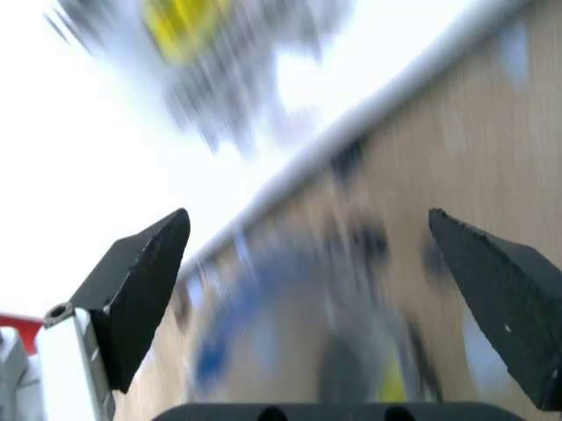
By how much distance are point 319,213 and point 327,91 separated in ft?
0.574

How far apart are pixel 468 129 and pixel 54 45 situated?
0.557m

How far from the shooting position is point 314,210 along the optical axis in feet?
1.856

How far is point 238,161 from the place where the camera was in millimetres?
515

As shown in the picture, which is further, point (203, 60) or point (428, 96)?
point (428, 96)

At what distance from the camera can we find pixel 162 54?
34.7 centimetres

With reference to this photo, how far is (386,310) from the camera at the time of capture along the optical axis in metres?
0.447

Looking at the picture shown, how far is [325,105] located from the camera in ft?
1.612

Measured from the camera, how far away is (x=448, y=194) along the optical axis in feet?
1.421

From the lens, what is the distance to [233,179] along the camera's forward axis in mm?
559

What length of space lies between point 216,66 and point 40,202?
398 mm

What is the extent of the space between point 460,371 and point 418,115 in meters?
0.306

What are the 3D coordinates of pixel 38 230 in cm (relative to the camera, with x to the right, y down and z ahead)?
(-48.4, 2.6, 55.5)

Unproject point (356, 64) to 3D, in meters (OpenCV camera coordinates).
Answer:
(0.122, -0.180, 0.459)

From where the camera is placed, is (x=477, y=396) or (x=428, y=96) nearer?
(x=477, y=396)

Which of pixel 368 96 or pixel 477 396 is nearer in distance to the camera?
pixel 477 396

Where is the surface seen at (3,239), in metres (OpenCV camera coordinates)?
(-0.546, 0.040, 0.546)

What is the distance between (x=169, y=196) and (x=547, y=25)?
0.646 m

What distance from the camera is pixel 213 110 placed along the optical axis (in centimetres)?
42.0

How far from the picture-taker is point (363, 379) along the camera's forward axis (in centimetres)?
44.3
